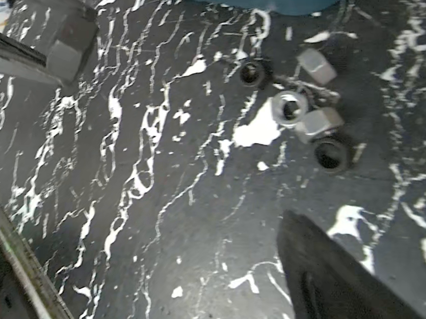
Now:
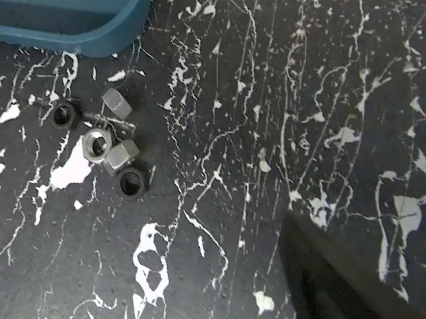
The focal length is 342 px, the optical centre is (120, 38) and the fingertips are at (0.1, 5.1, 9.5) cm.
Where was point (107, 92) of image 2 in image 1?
[303, 53]
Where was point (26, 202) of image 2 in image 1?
[209, 152]
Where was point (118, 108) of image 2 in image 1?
[317, 72]
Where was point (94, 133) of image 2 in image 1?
[285, 95]
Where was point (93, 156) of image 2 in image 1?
[283, 119]
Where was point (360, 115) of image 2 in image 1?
out of view
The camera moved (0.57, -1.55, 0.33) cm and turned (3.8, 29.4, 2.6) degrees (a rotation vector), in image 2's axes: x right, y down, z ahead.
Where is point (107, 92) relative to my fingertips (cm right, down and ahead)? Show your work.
In image 1: (303, 53)
Lens distortion: small, but non-square pixels can throw off triangulation
Depth by eye ≈ 25.7 cm
Right of the camera ≈ -1.0 cm
Down from the camera ≈ 3.8 cm
Offset = (right, down, depth) − fingertips = (-1.0, 3.8, 25.7) − (0.1, 5.1, 9.5) = (-1.1, -1.3, 16.2) cm
Between the fingers? no
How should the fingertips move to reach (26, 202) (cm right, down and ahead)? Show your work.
In image 1: (209, 152)
Lens distortion: small, but non-square pixels can throw off triangulation
Depth by eye ≈ 26.7 cm
Right of the camera ≈ -7.3 cm
Down from the camera ≈ 11.9 cm
Offset = (right, down, depth) − fingertips = (-7.3, 11.9, 26.7) − (0.1, 5.1, 9.5) = (-7.4, 6.8, 17.2) cm
Between the fingers? no
